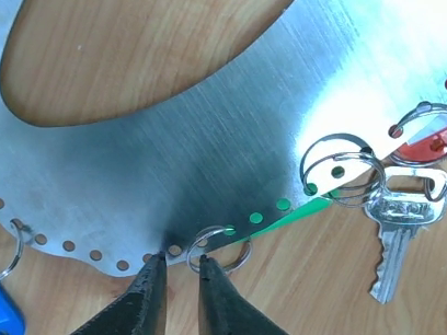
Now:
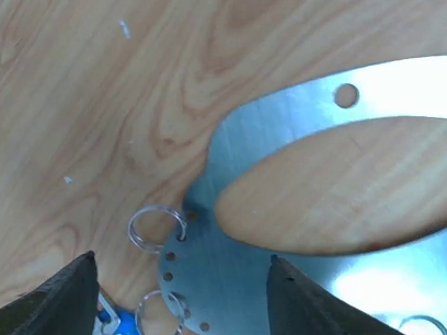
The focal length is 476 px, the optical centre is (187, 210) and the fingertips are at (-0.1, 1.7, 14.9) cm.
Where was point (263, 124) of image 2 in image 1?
out of view
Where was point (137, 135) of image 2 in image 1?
out of view
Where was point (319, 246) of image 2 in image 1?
[180, 75]
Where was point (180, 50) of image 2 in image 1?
out of view
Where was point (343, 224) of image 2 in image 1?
[202, 31]
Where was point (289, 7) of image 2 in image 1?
out of view
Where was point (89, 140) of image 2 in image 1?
out of view
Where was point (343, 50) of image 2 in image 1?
out of view
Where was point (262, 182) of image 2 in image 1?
[73, 2]
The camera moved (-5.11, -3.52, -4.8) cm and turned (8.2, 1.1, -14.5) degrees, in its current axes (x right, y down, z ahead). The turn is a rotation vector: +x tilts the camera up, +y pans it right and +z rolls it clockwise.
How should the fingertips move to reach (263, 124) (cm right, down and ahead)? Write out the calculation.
Same point in image 1: out of view, so can't triangulate
Depth by eye ~ 18.0 cm
Right of the camera = (x - centre x) * depth / focal length = (263 - 187) * 18.0 / 476 = 2.9 cm
Down from the camera = (y - centre y) * depth / focal length = (124 - 210) * 18.0 / 476 = -3.3 cm
From the fingertips = (right, down, depth) - fingertips = (2.9, -3.3, 18.0) - (-0.1, 1.7, 14.9) = (3.0, -5.0, 3.1) cm
Would the fingertips close on that exact spot? no
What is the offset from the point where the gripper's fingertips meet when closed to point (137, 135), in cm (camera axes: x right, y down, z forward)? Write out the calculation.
Same point in image 1: out of view, so can't triangulate
Depth by eye ~ 18.8 cm
Right of the camera = (x - centre x) * depth / focal length = (137 - 187) * 18.8 / 476 = -2.0 cm
Down from the camera = (y - centre y) * depth / focal length = (135 - 210) * 18.8 / 476 = -3.0 cm
From the fingertips = (right, down, depth) - fingertips = (-2.0, -3.0, 18.8) - (-0.1, 1.7, 14.9) = (-1.9, -4.7, 3.9) cm
Would the fingertips close on that exact spot? no
